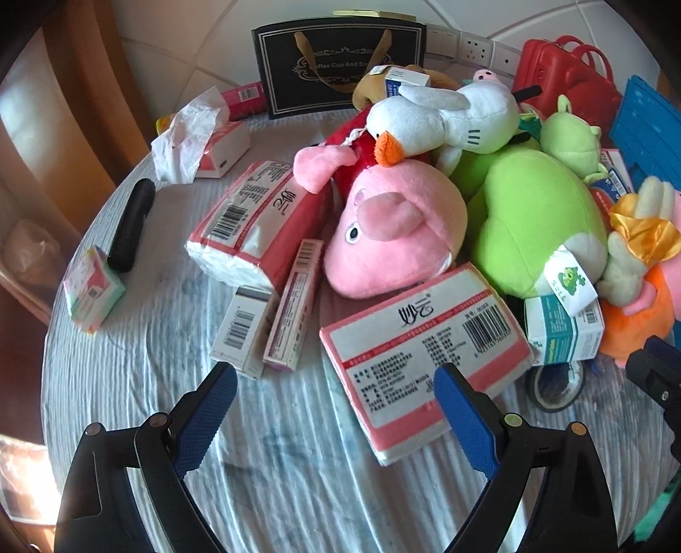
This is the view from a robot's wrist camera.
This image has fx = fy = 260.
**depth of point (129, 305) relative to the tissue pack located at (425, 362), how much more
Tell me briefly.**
91 mm more distance.

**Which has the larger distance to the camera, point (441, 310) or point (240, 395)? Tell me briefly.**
Point (240, 395) is deeper.

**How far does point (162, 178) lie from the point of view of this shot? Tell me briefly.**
299 mm, roughly.

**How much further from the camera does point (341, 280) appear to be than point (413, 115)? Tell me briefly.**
47 mm farther.

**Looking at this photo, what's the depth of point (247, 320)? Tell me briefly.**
About 175 mm from the camera.

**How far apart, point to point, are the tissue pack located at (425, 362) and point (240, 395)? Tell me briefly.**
Looks like 135 mm.

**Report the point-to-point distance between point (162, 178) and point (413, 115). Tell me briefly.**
They're about 347 mm apart.

